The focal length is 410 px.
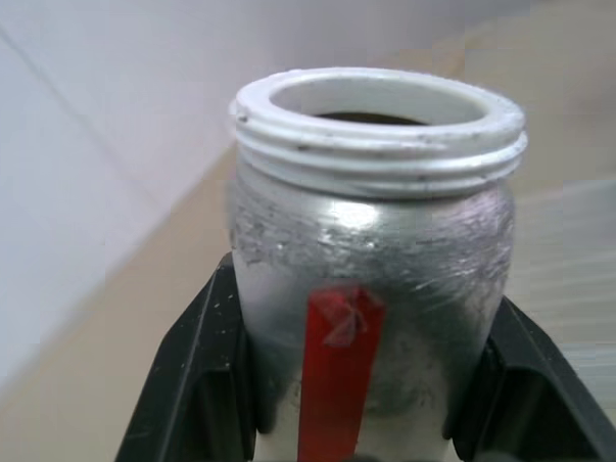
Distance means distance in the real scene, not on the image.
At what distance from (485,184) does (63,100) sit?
1.947ft

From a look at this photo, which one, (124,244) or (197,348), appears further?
(124,244)

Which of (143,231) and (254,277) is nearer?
(254,277)

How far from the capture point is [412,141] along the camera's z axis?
0.050 metres

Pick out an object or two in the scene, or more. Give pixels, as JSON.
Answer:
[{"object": "red strip", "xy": [339, 368]}]

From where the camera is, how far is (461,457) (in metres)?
0.068

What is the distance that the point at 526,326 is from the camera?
0.220 ft

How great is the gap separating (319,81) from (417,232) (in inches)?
1.24

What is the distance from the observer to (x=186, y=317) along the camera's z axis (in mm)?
67

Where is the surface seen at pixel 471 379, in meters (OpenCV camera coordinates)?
(0.026, 0.024, 0.065)

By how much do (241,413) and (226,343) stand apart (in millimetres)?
12

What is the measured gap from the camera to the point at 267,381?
6.5 cm

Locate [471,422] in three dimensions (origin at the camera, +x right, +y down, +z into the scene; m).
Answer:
(0.027, 0.032, 0.066)

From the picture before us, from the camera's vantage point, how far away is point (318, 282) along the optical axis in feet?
0.180

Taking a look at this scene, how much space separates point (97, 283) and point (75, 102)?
24.4 centimetres

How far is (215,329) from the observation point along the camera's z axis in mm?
64

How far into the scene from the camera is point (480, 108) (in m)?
0.063
